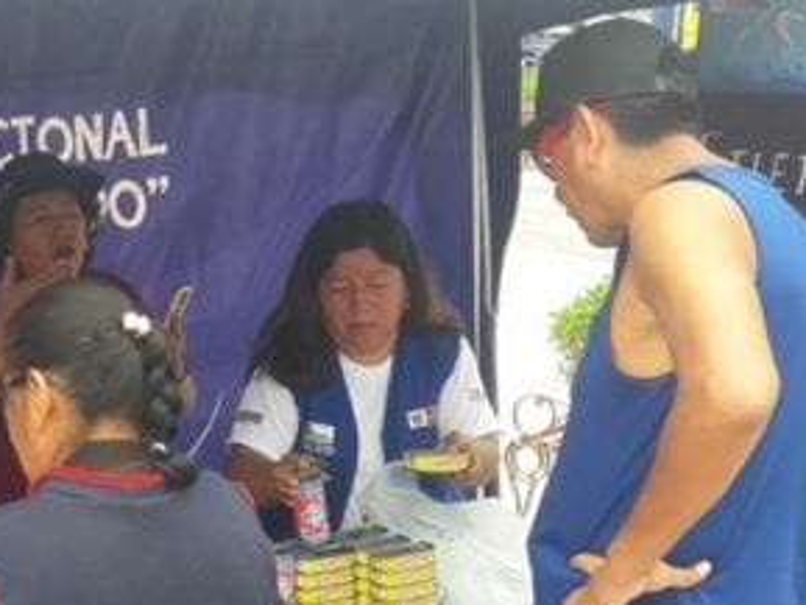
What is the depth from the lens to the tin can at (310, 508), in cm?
305.5
